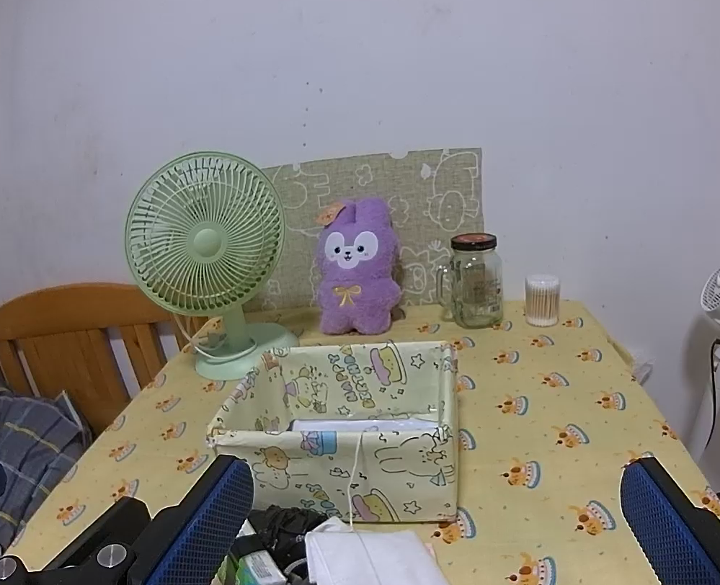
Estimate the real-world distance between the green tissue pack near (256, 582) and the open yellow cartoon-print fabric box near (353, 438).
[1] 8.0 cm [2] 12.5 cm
2
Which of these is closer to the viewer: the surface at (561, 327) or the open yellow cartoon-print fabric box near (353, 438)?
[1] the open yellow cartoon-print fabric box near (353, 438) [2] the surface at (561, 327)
1
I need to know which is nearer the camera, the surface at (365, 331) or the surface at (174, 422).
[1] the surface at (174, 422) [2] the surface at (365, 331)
1
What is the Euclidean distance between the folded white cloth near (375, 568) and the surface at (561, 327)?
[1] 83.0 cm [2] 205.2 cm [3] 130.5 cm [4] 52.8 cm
4
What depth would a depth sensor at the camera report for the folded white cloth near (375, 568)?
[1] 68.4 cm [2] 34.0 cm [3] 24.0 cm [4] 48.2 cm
3
